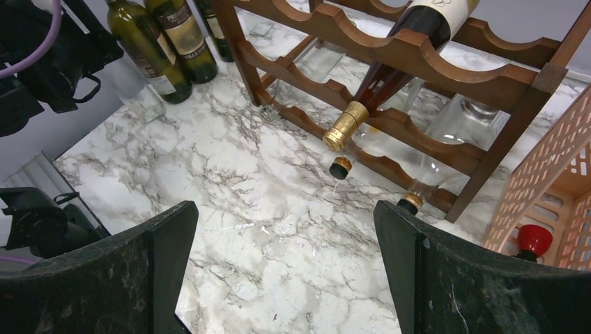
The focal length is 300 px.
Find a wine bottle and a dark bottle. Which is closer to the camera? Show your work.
Wine bottle: pixel (136, 33), depth ≈ 52.4 cm
Dark bottle: pixel (433, 17), depth ≈ 38.8 cm
Comparison: 38.8 < 52.4
Closer: dark bottle
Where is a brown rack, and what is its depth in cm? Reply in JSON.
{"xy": [516, 88], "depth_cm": 23.4}
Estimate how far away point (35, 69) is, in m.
0.350
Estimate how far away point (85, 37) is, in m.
0.429
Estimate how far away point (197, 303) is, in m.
0.443
